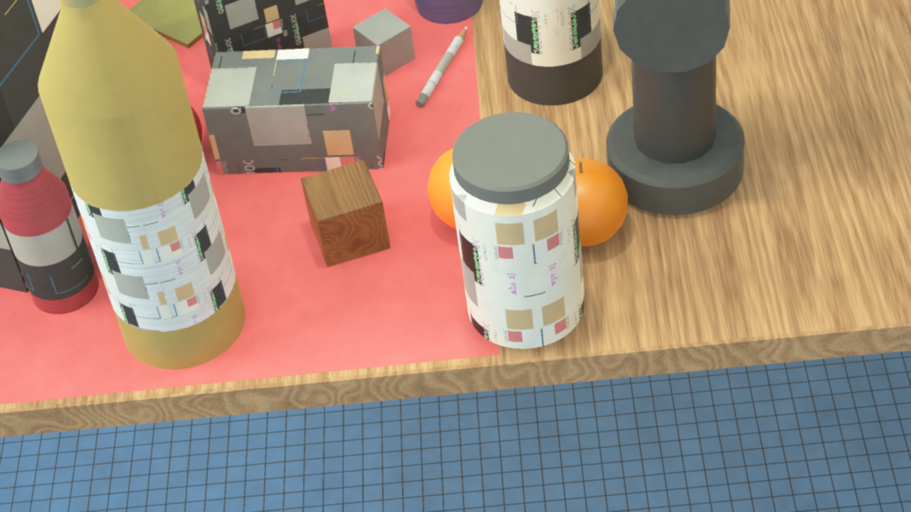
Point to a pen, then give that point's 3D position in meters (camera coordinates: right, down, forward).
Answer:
(440, 69), at (-0.012, -0.150, 1.451)

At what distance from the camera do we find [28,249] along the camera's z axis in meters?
1.265

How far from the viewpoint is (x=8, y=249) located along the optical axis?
1298 mm

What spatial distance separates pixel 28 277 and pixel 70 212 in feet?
0.202

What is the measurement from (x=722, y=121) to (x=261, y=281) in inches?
14.05

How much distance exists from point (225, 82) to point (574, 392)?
0.795 metres

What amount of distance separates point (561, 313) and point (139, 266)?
28.3 cm

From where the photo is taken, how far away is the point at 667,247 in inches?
51.12

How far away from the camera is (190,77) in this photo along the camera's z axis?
1487mm

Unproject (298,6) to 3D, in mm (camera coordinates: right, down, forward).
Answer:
(-124, -197, 1434)

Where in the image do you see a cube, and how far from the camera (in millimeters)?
[387, 38], 1443 millimeters

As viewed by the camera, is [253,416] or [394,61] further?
[253,416]

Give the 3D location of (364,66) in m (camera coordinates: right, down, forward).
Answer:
(-0.068, -0.143, 1.367)

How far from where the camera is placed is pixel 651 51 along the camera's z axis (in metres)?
1.219

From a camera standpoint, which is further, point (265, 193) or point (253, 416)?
point (253, 416)

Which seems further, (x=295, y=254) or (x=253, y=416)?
(x=253, y=416)

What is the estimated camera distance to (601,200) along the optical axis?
126.8 centimetres

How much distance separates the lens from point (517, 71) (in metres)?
1.410

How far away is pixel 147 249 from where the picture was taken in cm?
117.8
